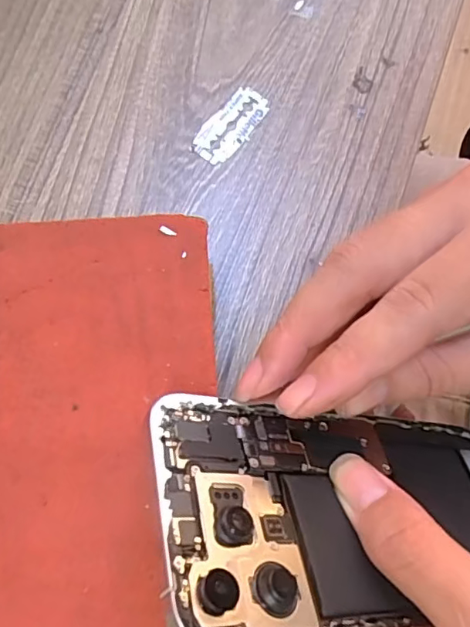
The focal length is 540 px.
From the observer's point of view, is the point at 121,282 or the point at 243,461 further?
the point at 121,282

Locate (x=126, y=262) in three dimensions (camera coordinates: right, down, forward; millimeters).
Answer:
(-42, -19, 201)

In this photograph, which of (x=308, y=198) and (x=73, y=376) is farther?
(x=308, y=198)

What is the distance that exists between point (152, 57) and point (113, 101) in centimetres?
3.1

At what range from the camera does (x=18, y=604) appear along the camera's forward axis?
176 millimetres

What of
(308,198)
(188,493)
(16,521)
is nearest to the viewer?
(188,493)

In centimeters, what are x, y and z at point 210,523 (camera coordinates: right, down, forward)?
(-0.7, 6.2, 15.6)

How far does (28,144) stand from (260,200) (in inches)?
4.55

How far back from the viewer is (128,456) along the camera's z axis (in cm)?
18.7

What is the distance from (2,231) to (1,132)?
0.269 ft

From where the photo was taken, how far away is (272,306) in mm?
243

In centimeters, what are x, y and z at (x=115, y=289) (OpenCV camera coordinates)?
(-4.5, -0.9, 19.9)

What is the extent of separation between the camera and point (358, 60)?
27.0 cm

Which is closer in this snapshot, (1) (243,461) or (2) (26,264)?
(1) (243,461)

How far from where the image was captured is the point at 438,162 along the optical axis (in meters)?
0.436

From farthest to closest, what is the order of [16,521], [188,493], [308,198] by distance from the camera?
[308,198] → [16,521] → [188,493]

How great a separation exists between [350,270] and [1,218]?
6.53 inches

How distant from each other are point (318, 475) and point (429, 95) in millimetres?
192

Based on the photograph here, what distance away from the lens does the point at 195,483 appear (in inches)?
6.40

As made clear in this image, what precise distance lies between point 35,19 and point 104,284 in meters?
0.165

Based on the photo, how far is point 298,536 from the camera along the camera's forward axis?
6.63 inches

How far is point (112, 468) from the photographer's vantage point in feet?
0.609

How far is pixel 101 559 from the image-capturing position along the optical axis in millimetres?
180
